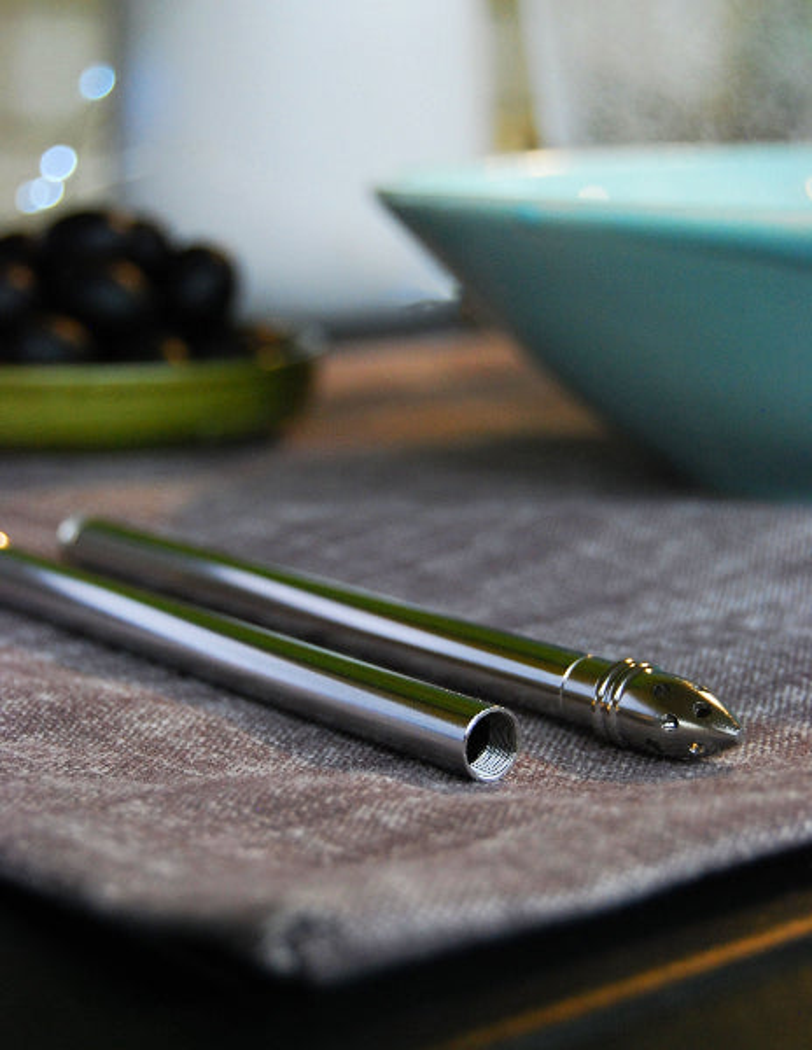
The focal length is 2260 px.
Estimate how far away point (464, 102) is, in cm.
67.9
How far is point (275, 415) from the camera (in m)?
0.533
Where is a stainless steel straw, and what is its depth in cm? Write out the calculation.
Position in the image: (422, 644)
Edge pixels: (60, 534), (737, 739)
Apparent size = √((737 - 60)² + (739 - 534)²) = 707 px
Real size ≈ 10.6 cm
Depth = focal length × real size / apparent size = 2260 × 10.6 / 707 = 33.9 cm
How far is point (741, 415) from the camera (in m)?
0.429
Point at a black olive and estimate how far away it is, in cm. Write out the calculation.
Position in the image: (109, 298)
Edge pixels: (63, 286), (154, 310)
Apparent size = √((154 - 63)² + (310 - 286)²) = 94 px
Real size ≈ 2.1 cm
Depth = focal length × real size / apparent size = 2260 × 2.1 / 94 = 50.5 cm
